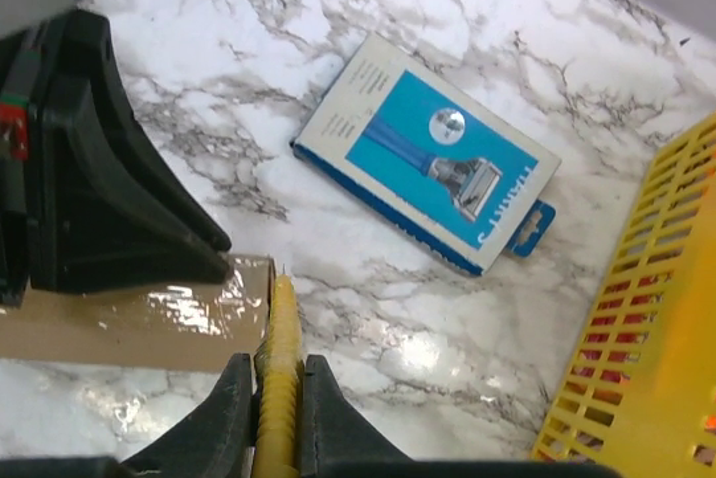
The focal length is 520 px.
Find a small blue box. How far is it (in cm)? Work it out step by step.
Pixel: (458, 179)
Opposite edges: (328, 90), (542, 235)
Span in pixels = sqrt((542 - 328)**2 + (235 - 90)**2) = 258 px
Actual span ~ 21.3 cm
Distance from the camera = focal length * actual span / span in pixels = 520 * 21.3 / 258 = 42.9 cm
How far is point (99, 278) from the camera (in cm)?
23.1
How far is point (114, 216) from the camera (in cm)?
20.4
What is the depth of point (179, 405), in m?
0.440
